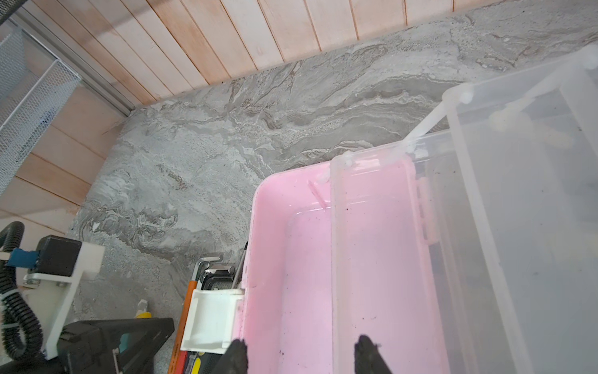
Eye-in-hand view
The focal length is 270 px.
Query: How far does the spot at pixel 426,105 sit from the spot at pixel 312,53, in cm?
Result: 25.5 cm
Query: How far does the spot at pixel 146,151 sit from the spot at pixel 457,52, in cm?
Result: 57.6 cm
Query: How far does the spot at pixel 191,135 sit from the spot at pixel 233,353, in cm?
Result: 50.1 cm
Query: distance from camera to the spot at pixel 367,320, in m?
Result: Depth: 0.177 m.
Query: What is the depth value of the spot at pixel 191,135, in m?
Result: It's roughly 0.523 m from the lens.
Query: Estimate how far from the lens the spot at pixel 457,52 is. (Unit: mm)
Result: 351 mm or so.
